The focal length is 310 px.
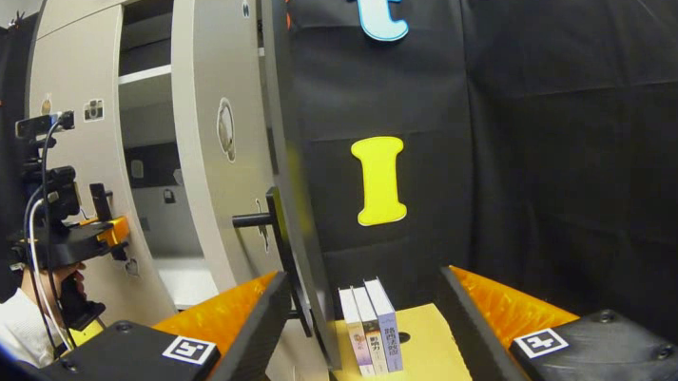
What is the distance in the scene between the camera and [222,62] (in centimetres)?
20.5

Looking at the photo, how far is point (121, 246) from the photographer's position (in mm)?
359

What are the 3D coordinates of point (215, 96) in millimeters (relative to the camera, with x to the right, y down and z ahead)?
(-86, -69, 188)

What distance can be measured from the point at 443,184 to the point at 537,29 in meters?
0.600

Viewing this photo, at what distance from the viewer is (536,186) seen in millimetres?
686

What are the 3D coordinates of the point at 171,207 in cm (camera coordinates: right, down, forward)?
(-41.5, 6.5, 68.3)

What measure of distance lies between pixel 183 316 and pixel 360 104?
2.709 ft

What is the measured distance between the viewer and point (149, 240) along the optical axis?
69.2 cm

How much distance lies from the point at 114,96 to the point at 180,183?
0.365 m

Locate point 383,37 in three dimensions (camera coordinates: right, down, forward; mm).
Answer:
(132, -516, 800)

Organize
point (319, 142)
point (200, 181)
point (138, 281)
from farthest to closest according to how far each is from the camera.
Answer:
point (319, 142) → point (138, 281) → point (200, 181)

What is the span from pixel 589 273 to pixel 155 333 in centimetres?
81.9

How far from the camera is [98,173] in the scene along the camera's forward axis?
35.3 cm

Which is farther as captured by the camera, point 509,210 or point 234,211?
point 509,210

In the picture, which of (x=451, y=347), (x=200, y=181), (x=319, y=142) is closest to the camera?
(x=200, y=181)

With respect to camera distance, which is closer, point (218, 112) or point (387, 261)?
point (218, 112)

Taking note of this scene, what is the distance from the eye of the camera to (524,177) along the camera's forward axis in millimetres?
723

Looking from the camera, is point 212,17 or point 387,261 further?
point 387,261

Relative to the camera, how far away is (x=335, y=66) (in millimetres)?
810

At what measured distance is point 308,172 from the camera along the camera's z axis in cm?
85.9

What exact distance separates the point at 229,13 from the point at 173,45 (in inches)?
4.31

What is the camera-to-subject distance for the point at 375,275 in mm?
965

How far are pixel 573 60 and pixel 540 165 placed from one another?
0.316 meters
